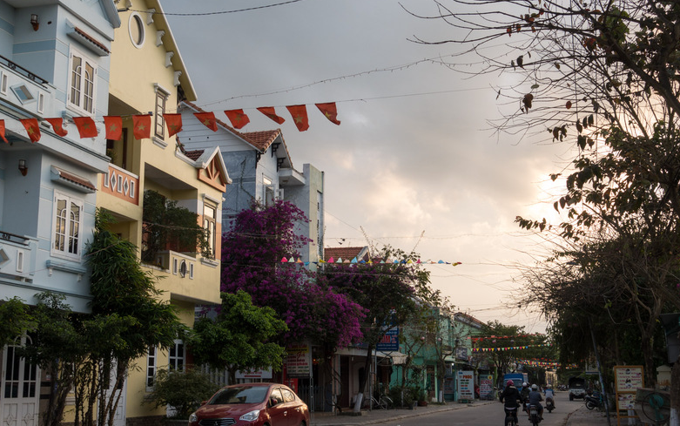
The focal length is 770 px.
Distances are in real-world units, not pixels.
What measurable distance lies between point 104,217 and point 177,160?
4854 millimetres

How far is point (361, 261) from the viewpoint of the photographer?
3755 cm

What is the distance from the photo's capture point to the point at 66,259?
1785cm

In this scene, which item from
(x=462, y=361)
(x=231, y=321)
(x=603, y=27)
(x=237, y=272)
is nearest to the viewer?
(x=603, y=27)

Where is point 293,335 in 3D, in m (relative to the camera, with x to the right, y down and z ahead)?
(-1.89, 5.01, 31.23)

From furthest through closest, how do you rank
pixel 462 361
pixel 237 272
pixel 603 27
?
pixel 462 361
pixel 237 272
pixel 603 27

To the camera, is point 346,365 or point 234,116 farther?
point 346,365

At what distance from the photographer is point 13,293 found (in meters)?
15.9

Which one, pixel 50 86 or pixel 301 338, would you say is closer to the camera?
pixel 50 86

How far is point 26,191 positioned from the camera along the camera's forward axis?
17058 mm

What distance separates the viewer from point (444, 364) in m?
64.4

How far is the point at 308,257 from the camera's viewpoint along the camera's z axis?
38.5 metres

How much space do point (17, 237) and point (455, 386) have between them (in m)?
60.3

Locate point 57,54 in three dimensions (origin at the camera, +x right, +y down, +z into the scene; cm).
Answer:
(-653, -366, 1752)

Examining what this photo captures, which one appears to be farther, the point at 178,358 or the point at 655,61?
the point at 178,358

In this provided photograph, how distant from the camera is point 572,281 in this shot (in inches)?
961

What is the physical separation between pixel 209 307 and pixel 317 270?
1077cm

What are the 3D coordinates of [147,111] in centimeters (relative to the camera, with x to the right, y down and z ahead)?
(-576, -305, 2280)

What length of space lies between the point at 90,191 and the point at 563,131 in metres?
12.0

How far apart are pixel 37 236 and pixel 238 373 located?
14379 mm

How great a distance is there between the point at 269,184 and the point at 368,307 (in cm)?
796

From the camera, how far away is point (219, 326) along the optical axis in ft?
78.1

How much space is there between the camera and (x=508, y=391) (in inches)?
969
